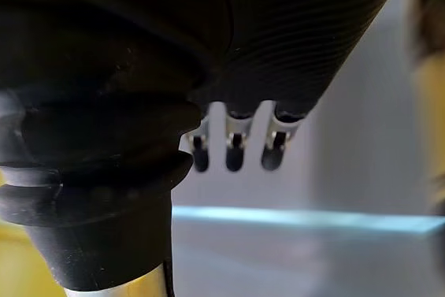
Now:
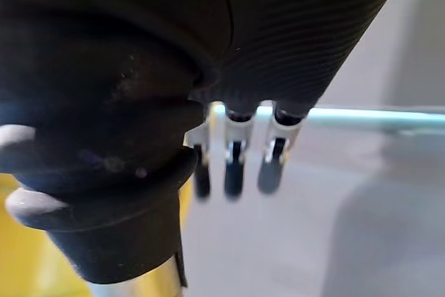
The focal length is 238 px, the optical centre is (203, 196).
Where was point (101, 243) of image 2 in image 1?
on the gripper
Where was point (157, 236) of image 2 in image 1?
on the gripper
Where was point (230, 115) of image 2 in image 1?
on the gripper
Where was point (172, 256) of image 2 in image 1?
on the gripper
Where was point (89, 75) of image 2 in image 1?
on the gripper
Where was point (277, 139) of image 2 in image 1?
on the gripper
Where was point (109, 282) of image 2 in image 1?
on the gripper
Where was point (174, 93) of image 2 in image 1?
on the gripper
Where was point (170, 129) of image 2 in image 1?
on the gripper
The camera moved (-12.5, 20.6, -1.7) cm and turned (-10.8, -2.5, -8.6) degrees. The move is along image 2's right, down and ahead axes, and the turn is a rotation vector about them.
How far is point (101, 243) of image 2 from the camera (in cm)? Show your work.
In image 1: it moves with the camera, so can't triangulate
Depth by eye ≈ 6.8 cm
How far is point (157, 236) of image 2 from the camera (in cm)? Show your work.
In image 1: it moves with the camera, so can't triangulate
Depth by eye ≈ 7.5 cm
